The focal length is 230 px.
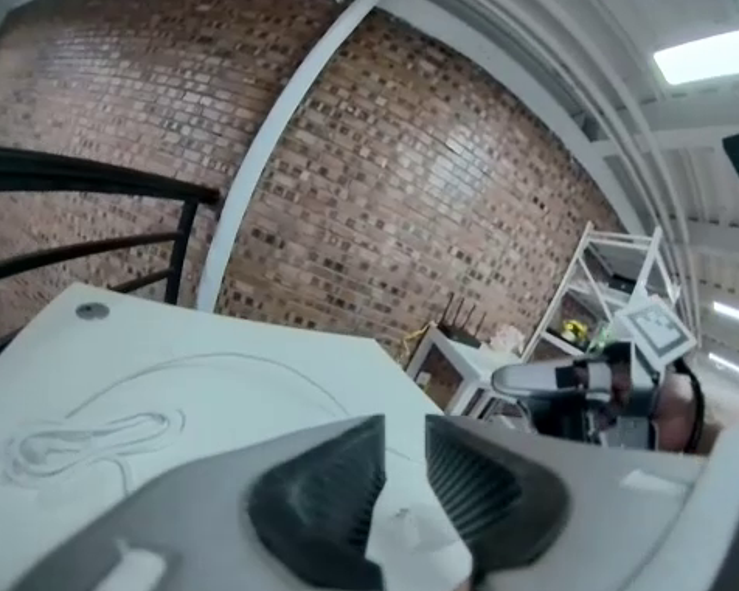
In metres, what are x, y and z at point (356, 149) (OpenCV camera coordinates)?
(-0.079, -0.749, 1.093)

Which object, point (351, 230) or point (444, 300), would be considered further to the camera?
point (444, 300)

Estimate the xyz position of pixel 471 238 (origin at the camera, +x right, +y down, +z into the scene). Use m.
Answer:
(0.603, -0.349, 1.294)

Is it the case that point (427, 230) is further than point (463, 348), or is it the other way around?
point (427, 230)

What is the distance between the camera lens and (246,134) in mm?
1001

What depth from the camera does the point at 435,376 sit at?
1.47m

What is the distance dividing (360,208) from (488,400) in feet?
5.23

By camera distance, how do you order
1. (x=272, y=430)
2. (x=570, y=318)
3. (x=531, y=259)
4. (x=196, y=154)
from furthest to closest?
(x=570, y=318) → (x=531, y=259) → (x=196, y=154) → (x=272, y=430)

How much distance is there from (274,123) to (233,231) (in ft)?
1.72

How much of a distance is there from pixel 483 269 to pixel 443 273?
0.28 m

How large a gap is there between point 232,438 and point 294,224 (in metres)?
1.08

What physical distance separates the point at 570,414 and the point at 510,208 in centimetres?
148.1

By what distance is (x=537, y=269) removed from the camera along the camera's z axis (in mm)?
1418

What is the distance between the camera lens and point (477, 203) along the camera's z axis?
1.24 metres

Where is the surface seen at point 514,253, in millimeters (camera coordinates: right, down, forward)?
(954, -285, 1361)

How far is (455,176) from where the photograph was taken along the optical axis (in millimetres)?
1185

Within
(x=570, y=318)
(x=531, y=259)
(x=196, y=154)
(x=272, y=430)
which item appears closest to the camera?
(x=272, y=430)

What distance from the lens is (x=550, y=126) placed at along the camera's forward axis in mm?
1139

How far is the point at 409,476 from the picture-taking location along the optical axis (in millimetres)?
293

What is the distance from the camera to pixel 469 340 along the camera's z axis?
1213mm

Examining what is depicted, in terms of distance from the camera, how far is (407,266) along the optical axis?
1288 millimetres

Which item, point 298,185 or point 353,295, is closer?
point 298,185

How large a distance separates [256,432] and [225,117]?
4.681ft
